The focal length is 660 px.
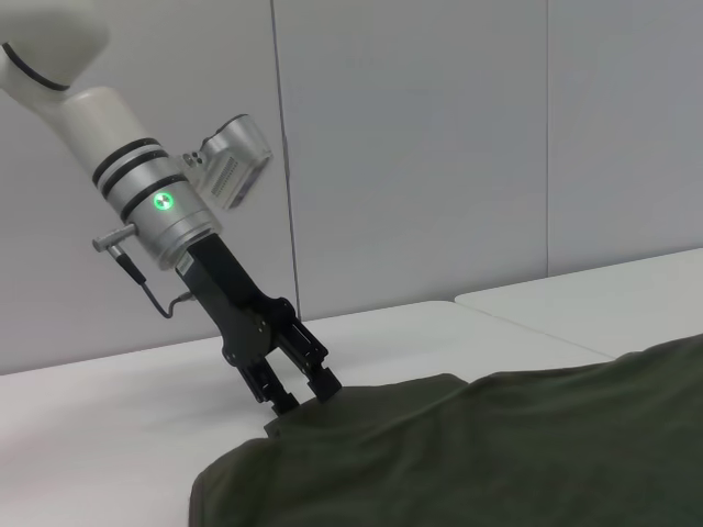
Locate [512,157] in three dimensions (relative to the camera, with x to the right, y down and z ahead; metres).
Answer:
(0.221, -0.155, 0.956)

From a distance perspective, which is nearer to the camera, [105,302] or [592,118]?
[105,302]

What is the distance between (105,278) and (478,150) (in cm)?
51.5

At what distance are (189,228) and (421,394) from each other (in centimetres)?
23.6

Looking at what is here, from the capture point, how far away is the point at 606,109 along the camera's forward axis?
100.7 centimetres

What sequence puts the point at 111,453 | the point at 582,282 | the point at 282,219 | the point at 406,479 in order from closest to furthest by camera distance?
the point at 406,479 → the point at 111,453 → the point at 282,219 → the point at 582,282

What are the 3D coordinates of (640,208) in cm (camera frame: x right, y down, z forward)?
(45.2, -9.2, 107.1)

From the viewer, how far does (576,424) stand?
48.5 centimetres

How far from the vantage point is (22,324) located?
730 millimetres

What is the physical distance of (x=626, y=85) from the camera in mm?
1012

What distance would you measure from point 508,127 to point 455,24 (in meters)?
0.161

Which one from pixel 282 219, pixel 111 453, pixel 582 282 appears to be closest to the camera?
pixel 111 453

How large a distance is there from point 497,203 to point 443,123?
146 millimetres

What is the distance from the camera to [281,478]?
43.1 centimetres

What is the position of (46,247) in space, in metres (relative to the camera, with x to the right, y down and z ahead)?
(-0.336, -0.020, 0.727)

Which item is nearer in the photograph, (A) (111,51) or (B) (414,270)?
(A) (111,51)

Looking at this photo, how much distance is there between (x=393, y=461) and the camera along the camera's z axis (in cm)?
44.2

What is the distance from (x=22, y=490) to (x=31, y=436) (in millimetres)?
99

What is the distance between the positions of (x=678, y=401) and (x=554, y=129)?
550 millimetres

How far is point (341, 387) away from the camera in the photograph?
1.834 feet

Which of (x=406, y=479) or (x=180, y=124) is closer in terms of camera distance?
(x=406, y=479)

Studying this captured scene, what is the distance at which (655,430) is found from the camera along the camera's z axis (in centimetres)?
47.0

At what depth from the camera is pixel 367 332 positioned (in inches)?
31.02
